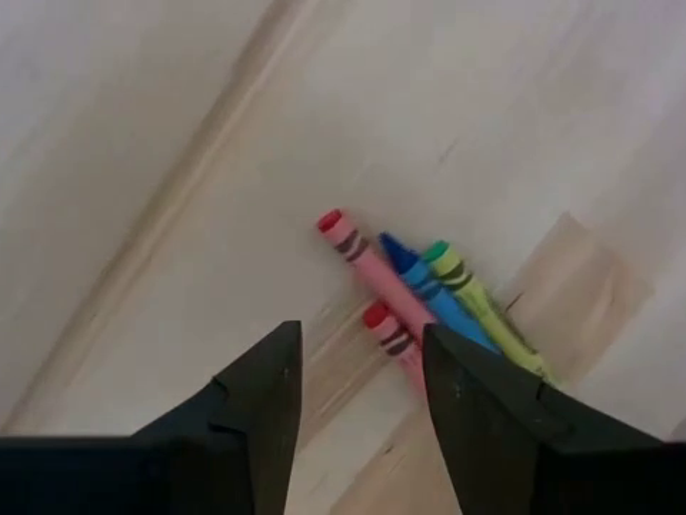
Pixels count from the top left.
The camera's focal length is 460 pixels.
[INFO] sensor-to-spot at pixel column 615, row 238 distance (centimeters): 14.9
[INFO] range delta the spot at pixel column 590, row 241 minus the spot at pixel column 67, row 266 (centimeters): 2.4
[INFO] the spot at pixel column 170, row 255 z-depth (centimeters): 12.7
[INFO] the spot at pixel column 412, row 83/the spot at pixel column 505, row 405 farther from lens: spot at pixel column 412, row 83
